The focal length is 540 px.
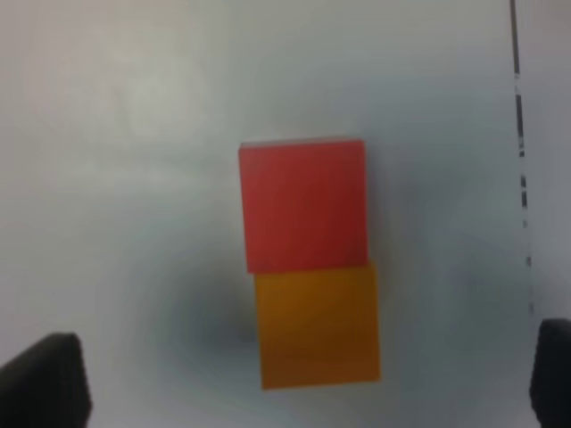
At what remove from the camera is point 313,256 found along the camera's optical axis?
0.572 feet

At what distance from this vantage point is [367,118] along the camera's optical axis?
211mm

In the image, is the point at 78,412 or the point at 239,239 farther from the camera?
the point at 239,239

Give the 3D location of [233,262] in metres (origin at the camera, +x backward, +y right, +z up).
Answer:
(-0.214, -0.020, -0.018)

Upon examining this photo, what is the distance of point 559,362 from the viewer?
10.8 cm

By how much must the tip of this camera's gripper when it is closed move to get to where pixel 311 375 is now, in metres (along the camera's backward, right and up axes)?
(-0.054, 0.004, -0.020)

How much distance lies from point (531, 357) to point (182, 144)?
17.3 centimetres

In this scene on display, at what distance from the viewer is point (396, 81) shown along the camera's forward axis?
0.209m

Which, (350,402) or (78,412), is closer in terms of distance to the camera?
(78,412)

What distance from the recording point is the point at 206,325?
0.713 ft

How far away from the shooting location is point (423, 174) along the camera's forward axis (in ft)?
0.711

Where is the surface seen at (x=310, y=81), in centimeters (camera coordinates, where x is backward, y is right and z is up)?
(-20.6, 1.0, 5.2)

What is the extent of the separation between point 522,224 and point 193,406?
15.5 cm

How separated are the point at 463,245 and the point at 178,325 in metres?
0.121

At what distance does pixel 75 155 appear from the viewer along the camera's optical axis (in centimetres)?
20.1

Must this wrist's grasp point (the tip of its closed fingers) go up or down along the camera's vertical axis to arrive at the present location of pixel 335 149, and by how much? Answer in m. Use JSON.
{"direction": "up", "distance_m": 0.052}

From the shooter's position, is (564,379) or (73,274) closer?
(564,379)

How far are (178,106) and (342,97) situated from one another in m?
0.062

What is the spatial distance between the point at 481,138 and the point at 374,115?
4.5cm

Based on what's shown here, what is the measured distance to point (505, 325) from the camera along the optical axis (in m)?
0.232

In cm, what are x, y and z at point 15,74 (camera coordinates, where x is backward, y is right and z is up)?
(-19.5, -9.6, 5.1)

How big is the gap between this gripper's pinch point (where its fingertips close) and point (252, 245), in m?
0.060

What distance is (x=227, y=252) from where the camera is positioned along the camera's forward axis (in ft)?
0.700

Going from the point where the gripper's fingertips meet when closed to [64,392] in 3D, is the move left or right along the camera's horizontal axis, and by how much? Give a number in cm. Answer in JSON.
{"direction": "left", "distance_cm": 4.9}
